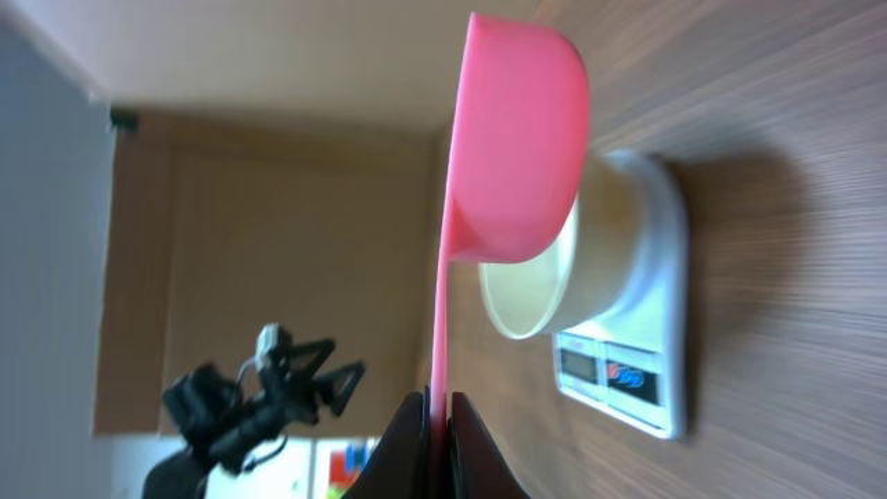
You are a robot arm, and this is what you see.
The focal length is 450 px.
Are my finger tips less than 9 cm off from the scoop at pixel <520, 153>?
yes

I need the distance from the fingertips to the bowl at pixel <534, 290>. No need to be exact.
34 cm

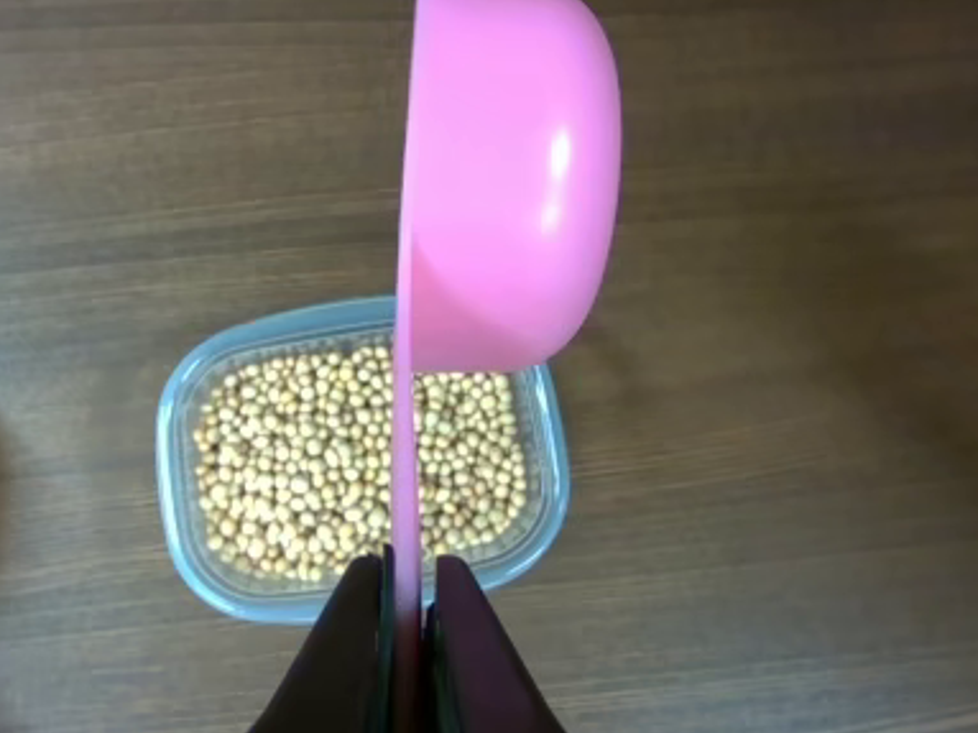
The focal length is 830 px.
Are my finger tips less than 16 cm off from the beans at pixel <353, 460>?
no

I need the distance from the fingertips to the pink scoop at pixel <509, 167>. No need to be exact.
5 cm

